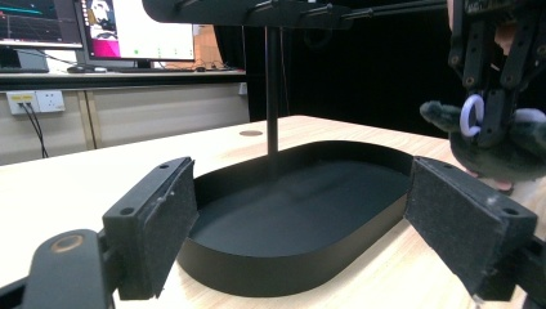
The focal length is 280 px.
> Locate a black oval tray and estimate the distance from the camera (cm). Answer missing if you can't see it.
x=303, y=213, 26.7 centimetres
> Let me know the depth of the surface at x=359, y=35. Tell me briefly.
99.4 centimetres from the camera.
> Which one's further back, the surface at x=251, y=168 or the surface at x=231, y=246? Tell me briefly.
The surface at x=251, y=168 is further away.
